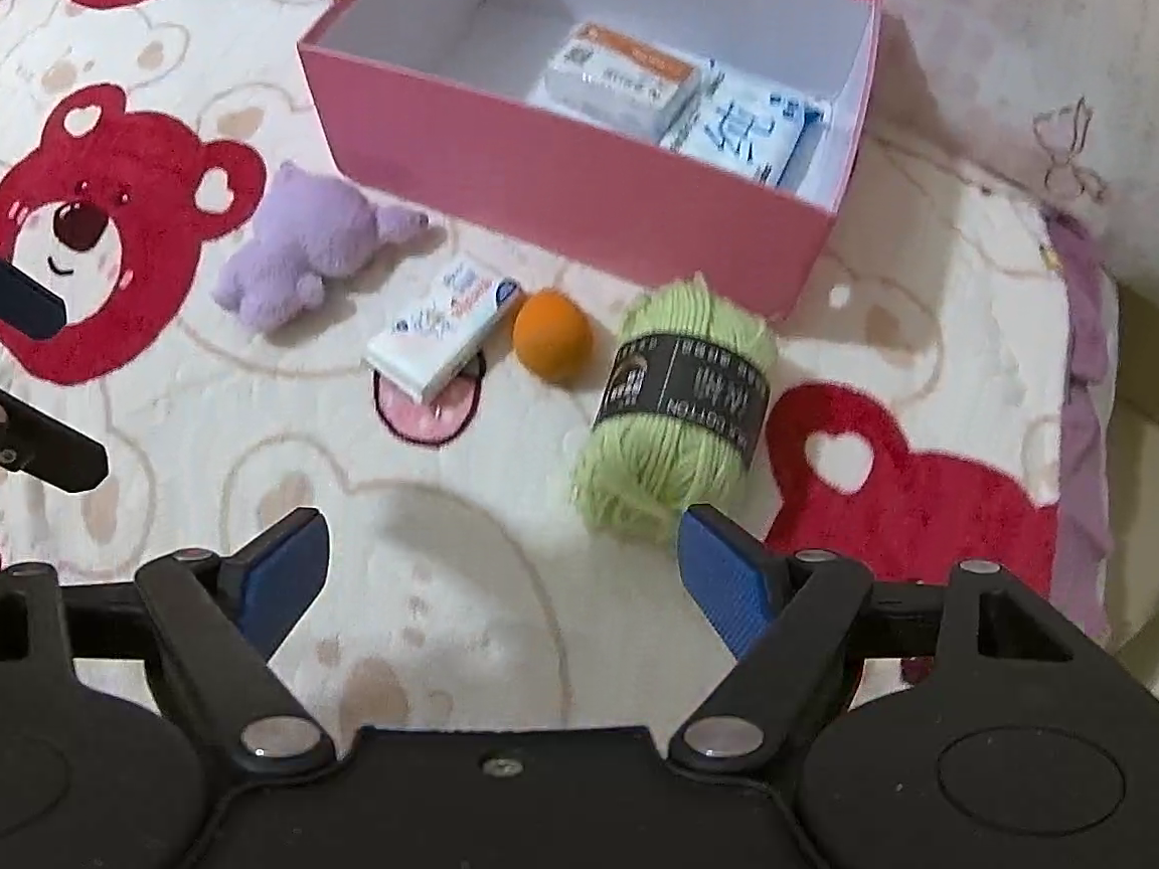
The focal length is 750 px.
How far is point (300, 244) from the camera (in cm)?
41.8
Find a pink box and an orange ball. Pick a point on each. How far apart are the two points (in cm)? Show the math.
Pink box: at (556, 168), depth ~ 37.1 cm
Orange ball: at (551, 334), depth ~ 38.8 cm
Difference in the image plane ~ 8.4 cm
Depth difference = 38.8 - 37.1 = 1.7 cm
Distance = sqrt(difference in the image plane**2 + depth difference**2) = sqrt(8.4**2 + 1.7**2) = 8.6 cm
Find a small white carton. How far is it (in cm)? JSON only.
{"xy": [445, 323], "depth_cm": 40.2}
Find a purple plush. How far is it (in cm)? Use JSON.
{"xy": [303, 249], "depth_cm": 41.7}
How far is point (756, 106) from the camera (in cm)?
46.8
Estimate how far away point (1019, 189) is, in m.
0.437
